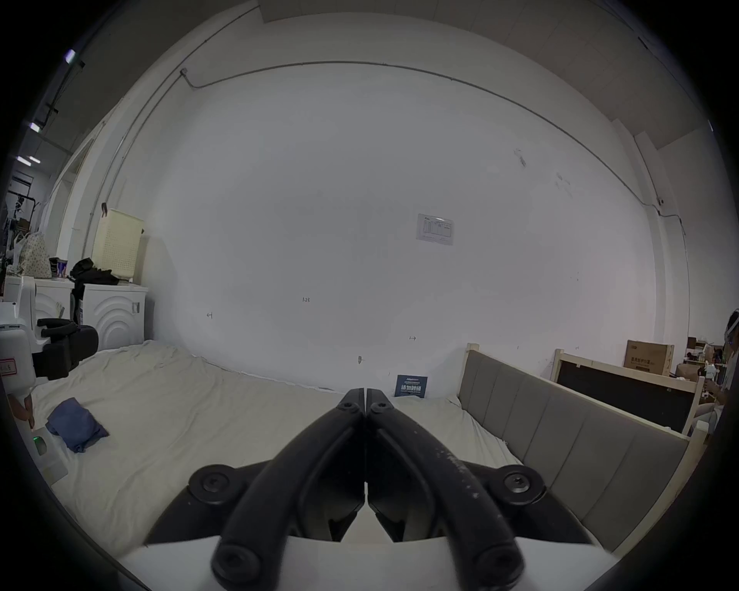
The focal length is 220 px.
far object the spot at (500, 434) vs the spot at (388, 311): spot at (388, 311)
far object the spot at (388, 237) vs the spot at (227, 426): spot at (388, 237)
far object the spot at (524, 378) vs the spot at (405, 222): spot at (405, 222)
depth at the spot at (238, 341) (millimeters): 1139
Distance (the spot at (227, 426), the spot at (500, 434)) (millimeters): 965
